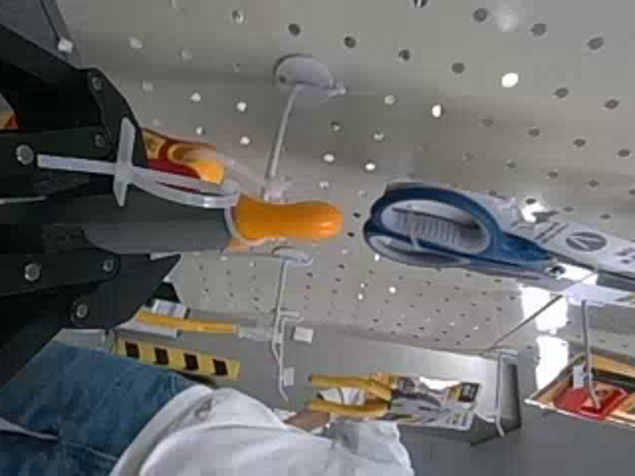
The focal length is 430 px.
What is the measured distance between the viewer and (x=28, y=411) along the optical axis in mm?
851

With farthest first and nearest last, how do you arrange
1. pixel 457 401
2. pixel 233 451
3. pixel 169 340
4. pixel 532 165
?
pixel 169 340, pixel 233 451, pixel 457 401, pixel 532 165

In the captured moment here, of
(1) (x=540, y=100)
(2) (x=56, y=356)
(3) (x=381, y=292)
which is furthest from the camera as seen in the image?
(2) (x=56, y=356)

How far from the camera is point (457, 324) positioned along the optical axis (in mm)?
485

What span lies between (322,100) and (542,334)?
38.7 cm

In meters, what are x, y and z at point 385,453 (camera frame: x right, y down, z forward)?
(0.149, 0.468, 0.915)

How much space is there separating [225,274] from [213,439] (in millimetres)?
526

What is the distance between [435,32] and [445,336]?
39.8 cm

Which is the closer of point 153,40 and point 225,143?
point 153,40

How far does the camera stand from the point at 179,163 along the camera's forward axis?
195mm

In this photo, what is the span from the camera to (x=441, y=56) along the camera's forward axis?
217 millimetres

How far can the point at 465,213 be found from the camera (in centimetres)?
18.9

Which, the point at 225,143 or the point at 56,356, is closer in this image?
the point at 225,143

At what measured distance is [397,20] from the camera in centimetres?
20.6

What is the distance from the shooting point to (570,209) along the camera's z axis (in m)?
0.291

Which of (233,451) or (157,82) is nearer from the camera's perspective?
(157,82)

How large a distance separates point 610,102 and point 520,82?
0.166ft

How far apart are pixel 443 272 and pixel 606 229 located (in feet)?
0.457

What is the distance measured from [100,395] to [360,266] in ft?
2.340

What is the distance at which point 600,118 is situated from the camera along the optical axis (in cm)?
22.7

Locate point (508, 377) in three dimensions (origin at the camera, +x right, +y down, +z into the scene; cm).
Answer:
(123.2, 90.4, 265.8)

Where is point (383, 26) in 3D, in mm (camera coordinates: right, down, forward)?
(33, -104, 210)

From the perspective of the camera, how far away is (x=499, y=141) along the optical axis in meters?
0.254
